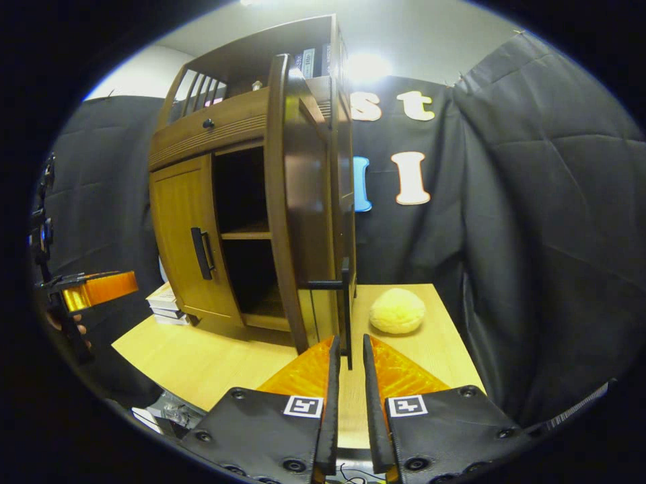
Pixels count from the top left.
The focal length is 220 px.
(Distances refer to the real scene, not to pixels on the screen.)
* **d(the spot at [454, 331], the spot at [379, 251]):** 64.3 centimeters
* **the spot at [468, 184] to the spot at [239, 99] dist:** 94.0 centimeters
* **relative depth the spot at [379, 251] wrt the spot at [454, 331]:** 57.8 centimeters
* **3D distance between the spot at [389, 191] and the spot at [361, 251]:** 38.4 centimeters
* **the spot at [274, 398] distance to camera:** 6.3 centimeters
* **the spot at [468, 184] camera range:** 77.6 centimeters
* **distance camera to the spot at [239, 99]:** 35.3 centimeters
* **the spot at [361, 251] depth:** 112.6 centimeters
